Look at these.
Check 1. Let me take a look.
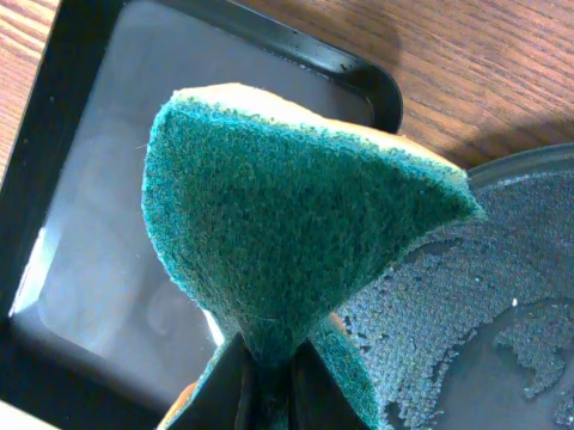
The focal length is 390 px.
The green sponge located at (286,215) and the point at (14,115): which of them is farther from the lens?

The point at (14,115)

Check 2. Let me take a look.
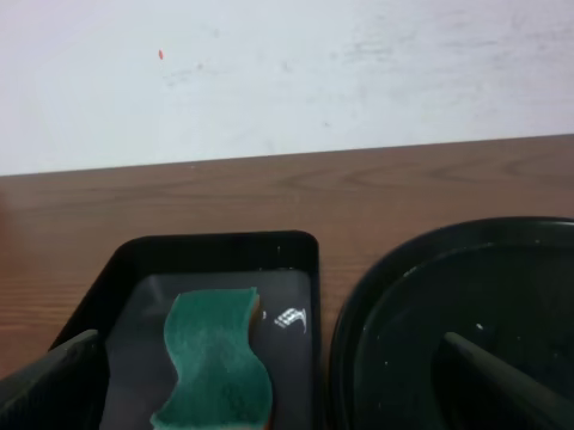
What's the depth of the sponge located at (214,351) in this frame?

260 mm

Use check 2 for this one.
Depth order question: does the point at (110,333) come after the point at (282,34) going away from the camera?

No

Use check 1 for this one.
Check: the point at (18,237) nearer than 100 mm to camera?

No

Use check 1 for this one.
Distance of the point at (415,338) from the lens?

251 mm

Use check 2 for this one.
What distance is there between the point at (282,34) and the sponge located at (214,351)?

419 mm

